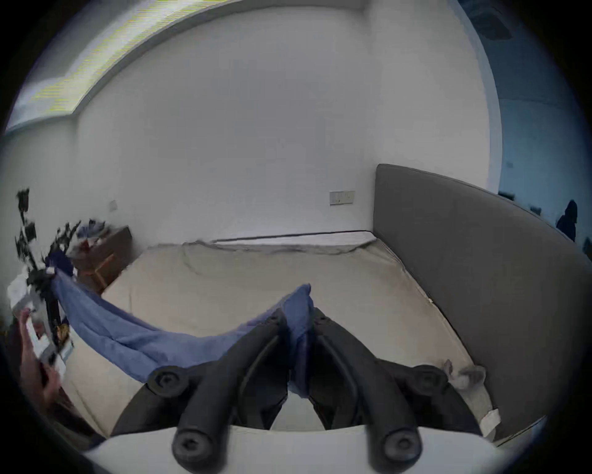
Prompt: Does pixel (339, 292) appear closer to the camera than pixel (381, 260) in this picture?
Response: yep

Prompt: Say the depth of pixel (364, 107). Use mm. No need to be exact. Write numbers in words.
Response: eight hundred forty-eight millimetres

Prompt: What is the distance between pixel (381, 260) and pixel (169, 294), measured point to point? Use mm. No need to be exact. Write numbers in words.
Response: one thousand one hundred ninety-six millimetres

